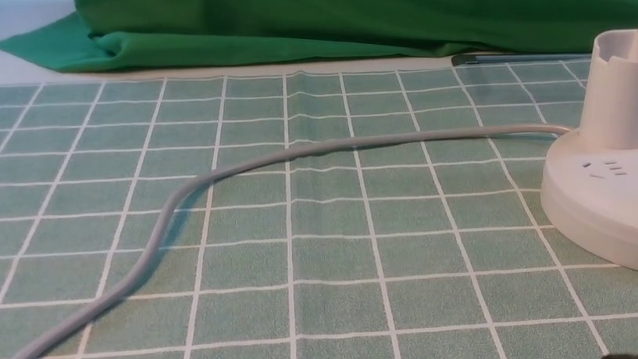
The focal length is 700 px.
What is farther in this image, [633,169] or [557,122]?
[557,122]

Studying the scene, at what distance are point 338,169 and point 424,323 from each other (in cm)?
15.3

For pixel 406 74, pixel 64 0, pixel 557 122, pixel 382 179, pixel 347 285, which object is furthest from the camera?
pixel 64 0

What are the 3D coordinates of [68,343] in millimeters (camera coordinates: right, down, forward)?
(-116, 76, 335)

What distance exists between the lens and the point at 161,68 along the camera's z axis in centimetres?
61.6

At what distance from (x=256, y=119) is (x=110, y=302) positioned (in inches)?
8.25

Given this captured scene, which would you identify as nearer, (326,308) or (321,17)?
(326,308)

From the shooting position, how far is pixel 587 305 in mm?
340

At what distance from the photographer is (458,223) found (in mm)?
405

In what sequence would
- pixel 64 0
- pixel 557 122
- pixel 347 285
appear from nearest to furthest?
pixel 347 285 < pixel 557 122 < pixel 64 0

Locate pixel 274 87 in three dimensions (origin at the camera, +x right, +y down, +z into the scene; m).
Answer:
(-0.035, -0.073, 0.578)

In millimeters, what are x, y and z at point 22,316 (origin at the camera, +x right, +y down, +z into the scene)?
(-143, 67, 353)

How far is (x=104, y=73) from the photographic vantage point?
1.998ft

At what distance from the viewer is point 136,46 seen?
61.5 cm

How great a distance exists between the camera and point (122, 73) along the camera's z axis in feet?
1.99

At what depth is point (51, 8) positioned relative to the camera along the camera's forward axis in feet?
2.48

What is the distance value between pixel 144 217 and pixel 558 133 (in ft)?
0.94

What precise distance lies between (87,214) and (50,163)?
0.240 feet

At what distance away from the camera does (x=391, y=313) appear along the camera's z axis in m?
0.34

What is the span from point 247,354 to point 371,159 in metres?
0.19

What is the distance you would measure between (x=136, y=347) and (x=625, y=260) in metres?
0.25

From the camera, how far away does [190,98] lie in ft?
1.85
